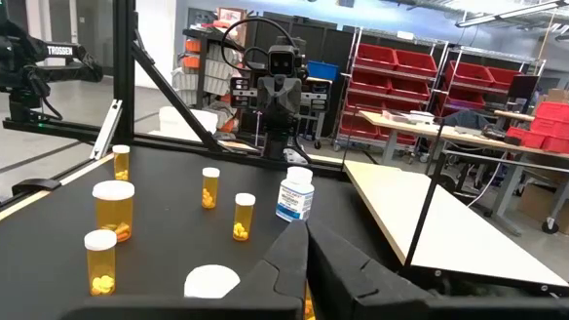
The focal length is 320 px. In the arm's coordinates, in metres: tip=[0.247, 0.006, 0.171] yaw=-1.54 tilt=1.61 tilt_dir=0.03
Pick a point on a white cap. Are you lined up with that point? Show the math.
White cap: pixel (99, 239)
Spot straight below the gripper: below the image
Offset right in the image ≈ -0.157 m
Offset up in the image ≈ 0.161 m
Image right, in the arm's axes = (cos(yaw), sin(yaw)) = (cos(-1.54), sin(-1.54)) = (0.031, -1.000)
Image up, in the arm's axes = (-sin(yaw), cos(yaw)) = (1.000, 0.031)
Move = offset right × image right + offset up × image up = -0.157 × (0.031, -1.000) + 0.161 × (1.000, 0.031) = (0.156, 0.162) m
New position = tip + move = (0.247, 0.006) + (0.156, 0.162) = (0.403, 0.168) m
Distance to move = √(0.156² + 0.162²) = 0.225 m
Lined up (within 0.02 m)? 0.225 ≥ 0.02, so no
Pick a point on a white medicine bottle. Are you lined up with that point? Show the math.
White medicine bottle: pixel (296, 190)
Spot straight below the gripper: below the image
Offset right in the image ≈ 0.043 m
Offset up in the image ≈ 0.358 m
Image right, in the arm's axes = (cos(yaw), sin(yaw)) = (cos(-1.54), sin(-1.54)) = (0.031, -1.000)
Image up, in the arm's axes = (-sin(yaw), cos(yaw)) = (1.000, 0.031)
Move = offset right × image right + offset up × image up = 0.043 × (0.031, -1.000) + 0.358 × (1.000, 0.031) = (0.359, -0.032) m
New position = tip + move = (0.247, 0.006) + (0.359, -0.032) = (0.606, -0.026) m
Distance to move = √(0.359² + (-0.032)²) = 0.360 m
Lined up (within 0.02 m)? 0.360 ≥ 0.02, so no
